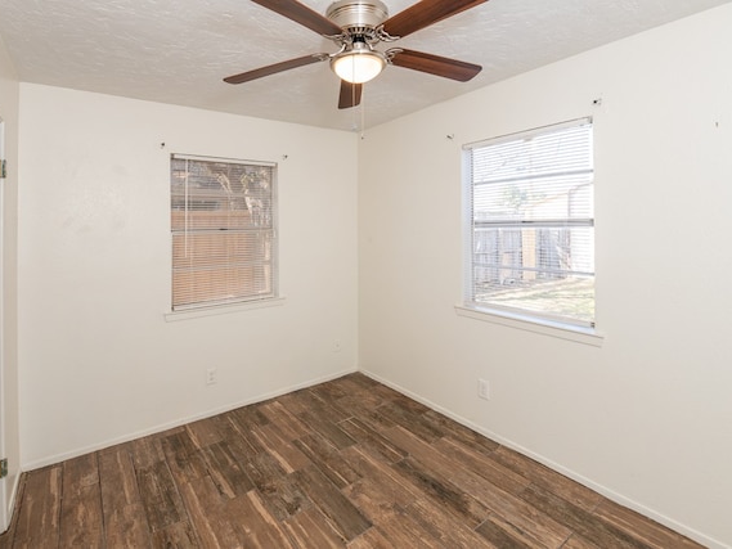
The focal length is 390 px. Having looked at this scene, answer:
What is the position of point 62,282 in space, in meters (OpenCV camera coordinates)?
(-2.04, 0.05, 2.55)

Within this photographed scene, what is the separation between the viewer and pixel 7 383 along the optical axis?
2082 millimetres

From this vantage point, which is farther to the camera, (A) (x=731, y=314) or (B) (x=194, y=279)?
(B) (x=194, y=279)

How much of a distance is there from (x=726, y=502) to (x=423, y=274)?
2180 millimetres

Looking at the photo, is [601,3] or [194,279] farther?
[194,279]

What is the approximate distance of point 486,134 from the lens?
2807 millimetres

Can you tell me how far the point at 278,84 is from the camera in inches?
102

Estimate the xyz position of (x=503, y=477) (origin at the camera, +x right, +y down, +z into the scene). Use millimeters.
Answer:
(841, 1248, 2433)

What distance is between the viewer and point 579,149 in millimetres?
2380

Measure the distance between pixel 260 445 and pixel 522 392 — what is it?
1867 mm

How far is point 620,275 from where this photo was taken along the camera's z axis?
7.23 ft

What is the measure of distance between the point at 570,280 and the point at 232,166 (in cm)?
272

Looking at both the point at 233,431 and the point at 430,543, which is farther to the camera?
the point at 233,431

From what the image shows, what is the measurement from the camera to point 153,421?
2.95 m

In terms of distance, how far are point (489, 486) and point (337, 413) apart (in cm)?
133

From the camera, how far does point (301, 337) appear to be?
12.3ft

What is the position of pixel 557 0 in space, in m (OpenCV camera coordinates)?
(0.84, -1.21, 1.76)

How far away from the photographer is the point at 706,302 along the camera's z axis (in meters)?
1.92

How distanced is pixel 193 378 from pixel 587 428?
9.23ft

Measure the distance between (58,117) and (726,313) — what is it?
12.8ft

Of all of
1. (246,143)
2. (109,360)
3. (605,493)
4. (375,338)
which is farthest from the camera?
(375,338)

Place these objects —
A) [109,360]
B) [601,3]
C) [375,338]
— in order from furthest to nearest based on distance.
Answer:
[375,338] > [109,360] > [601,3]

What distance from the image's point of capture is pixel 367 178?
3.93 meters
